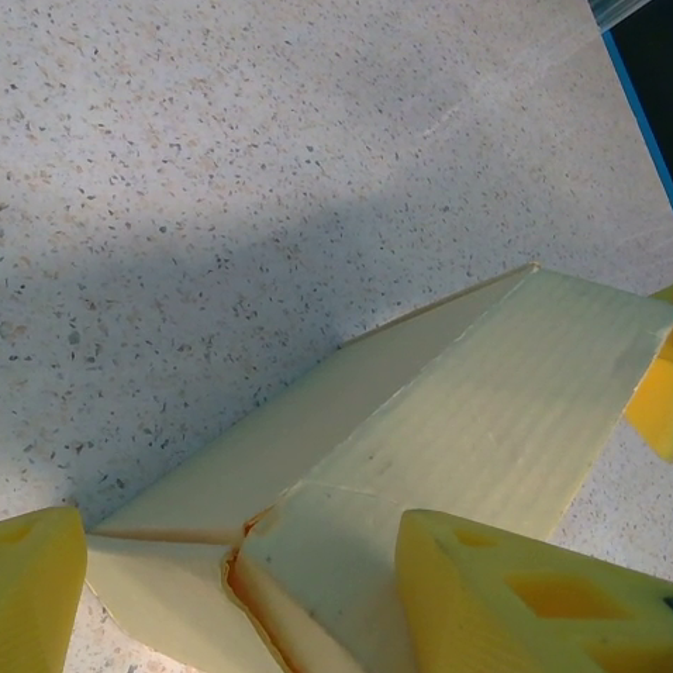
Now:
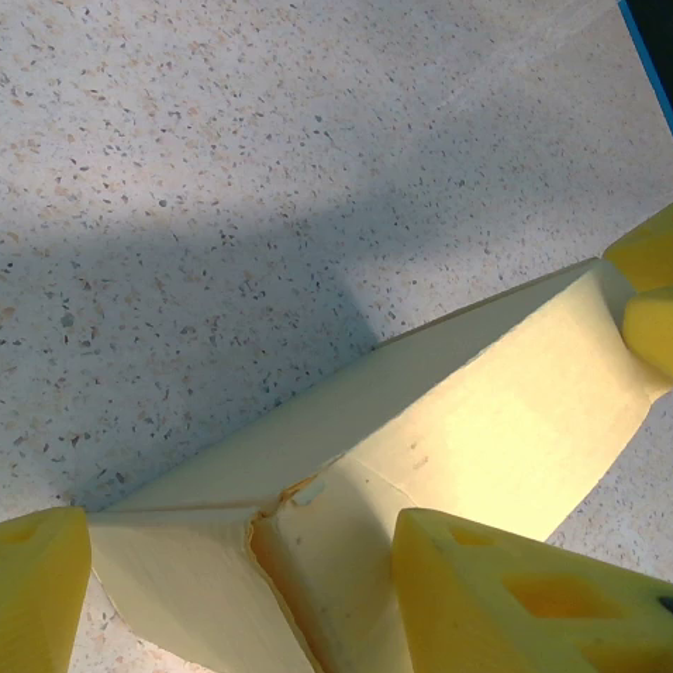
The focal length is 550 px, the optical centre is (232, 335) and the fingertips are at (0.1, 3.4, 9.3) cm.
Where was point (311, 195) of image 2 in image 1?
[302, 221]
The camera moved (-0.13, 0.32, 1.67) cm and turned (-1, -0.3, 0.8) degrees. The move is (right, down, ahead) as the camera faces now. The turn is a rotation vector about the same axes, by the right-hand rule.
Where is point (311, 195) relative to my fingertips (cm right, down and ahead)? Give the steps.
Same point in image 1: (302, 221)
Lens distortion: small
With the camera's turn undone = (302, 221) rotated by (1, 0.3, -0.8) degrees = (304, 210)
Disparity in y = 210 - 195 = 15 px
Pixels from centre = 210 - 335 = -125 px
Depth = (focal length * move down - pixels from centre * move ahead) / disparity = (550 * 0.32 - (-125) * 1.67) / 15 = (176 - (-208.75)) / 15 = 384.75 / 15 = 25.6 cm
Right of the camera = (x - centre x) * depth / focal length = (311 - 232) * 25.6 / 550 = 3.7 cm
Down from the camera = (y - centre y) * depth / focal length = (195 - 335) * 25.6 / 550 = -6.5 cm
From the fingertips = (right, down, depth) - fingertips = (3.7, -6.5, 25.6) - (0.1, 3.4, 9.3) = (3.6, -9.9, 16.3) cm
Between the fingers? no
